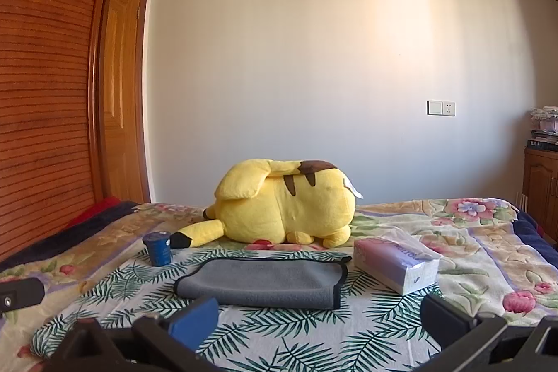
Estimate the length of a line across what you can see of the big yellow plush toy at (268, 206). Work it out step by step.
Actual size ≈ 21.9 cm
Endpoints: (268, 241), (269, 159)
Size in pixels = sqrt((269 - 268)^2 + (241 - 159)^2) = 82 px
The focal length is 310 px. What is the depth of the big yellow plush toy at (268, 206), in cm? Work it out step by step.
Depth = focal length * actual size / size in pixels = 310 * 21.9 / 82 = 82.8 cm
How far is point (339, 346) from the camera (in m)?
0.384
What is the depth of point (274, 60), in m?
1.618
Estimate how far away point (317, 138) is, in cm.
174.0
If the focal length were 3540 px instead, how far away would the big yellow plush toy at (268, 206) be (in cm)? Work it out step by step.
Depth = focal length * actual size / size in pixels = 3540 * 21.9 / 82 = 945.4 cm
